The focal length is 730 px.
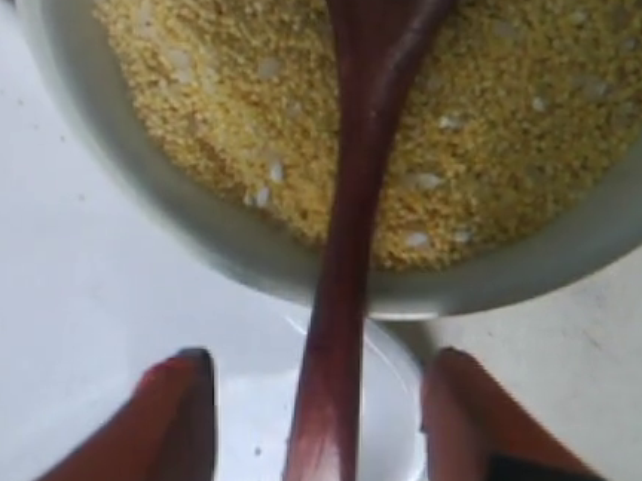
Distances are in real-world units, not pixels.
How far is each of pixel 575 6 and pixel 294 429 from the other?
83 millimetres

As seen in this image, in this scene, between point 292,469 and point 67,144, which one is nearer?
point 292,469

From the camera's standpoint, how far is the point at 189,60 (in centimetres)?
12.9

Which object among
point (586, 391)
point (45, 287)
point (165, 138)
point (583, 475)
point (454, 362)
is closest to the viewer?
point (583, 475)

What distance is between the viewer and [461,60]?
4.76 inches

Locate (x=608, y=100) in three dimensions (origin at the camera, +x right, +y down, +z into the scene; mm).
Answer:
(47, -23, 120)

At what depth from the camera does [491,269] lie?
0.401 feet

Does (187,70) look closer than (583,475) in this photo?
No

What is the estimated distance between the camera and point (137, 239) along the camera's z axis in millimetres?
190

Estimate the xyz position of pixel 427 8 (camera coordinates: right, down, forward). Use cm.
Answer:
(1.7, -3.7, 11.4)

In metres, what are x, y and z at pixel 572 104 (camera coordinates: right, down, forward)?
(0.041, -0.022, 0.120)

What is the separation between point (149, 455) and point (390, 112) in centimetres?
6.5

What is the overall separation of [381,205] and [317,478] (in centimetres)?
4.7

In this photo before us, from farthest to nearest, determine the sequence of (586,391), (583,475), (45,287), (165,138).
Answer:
(45,287)
(586,391)
(165,138)
(583,475)

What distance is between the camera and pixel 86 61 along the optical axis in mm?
128

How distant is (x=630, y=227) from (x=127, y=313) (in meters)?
0.130

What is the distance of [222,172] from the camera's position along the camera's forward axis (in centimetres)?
13.4

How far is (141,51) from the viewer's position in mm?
130

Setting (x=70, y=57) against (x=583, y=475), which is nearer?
(x=583, y=475)

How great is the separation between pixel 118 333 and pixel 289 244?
8.7cm

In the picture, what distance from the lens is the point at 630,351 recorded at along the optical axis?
0.568 ft

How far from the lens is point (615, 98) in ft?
0.392

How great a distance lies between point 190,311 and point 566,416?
97 millimetres
